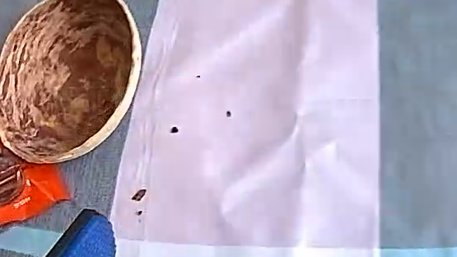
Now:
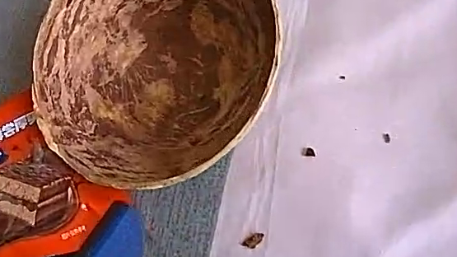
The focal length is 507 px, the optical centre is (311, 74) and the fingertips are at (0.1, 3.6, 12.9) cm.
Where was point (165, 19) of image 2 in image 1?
[80, 53]
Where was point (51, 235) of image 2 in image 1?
[7, 205]
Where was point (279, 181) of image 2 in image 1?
[155, 152]
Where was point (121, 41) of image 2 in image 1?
[53, 73]
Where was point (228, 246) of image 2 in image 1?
[123, 201]
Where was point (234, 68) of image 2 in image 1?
[123, 79]
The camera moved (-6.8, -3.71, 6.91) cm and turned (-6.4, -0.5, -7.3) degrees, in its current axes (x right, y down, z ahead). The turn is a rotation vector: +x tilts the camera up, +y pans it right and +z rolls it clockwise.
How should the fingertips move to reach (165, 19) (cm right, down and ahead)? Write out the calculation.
Same point in image 1: (80, 53)
Lens distortion: too large to triangulate
Depth by eye ≈ 20.8 cm
Right of the camera ≈ -6.2 cm
Down from the camera ≈ -2.3 cm
From the fingertips = (right, down, depth) − fingertips = (-6.2, -2.3, 20.8) − (0.1, 3.6, 12.9) = (-6.3, -5.9, 7.9) cm
Would closing now pinch that exact spot? no
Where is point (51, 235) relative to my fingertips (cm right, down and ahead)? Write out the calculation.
Same point in image 1: (7, 205)
Lens distortion: significant, but it mostly cancels in the depth
Without the rotation = (7, 205) rotated by (6.4, 0.5, 7.3) degrees = (8, 108)
Shift in y = 108 − 235 = -127 px
Pixels from centre = 108 − 74 = 34 px
Depth = (focal length × move down − pixels from centre × move ahead) / shift = (507 × (-3.71) − 34 × 6.91) / (-127) = (-1880.97 − 234.94) / (-127) = -2115.91 / (-127) = 16.7 cm
Right of the camera ≈ -9.9 cm
Down from the camera ≈ 6.1 cm
From the fingertips = (right, down, depth) − fingertips = (-9.9, 6.1, 16.7) − (0.1, 3.6, 12.9) = (-10.0, 2.5, 3.8) cm
Would closing now pinch that exact spot? no
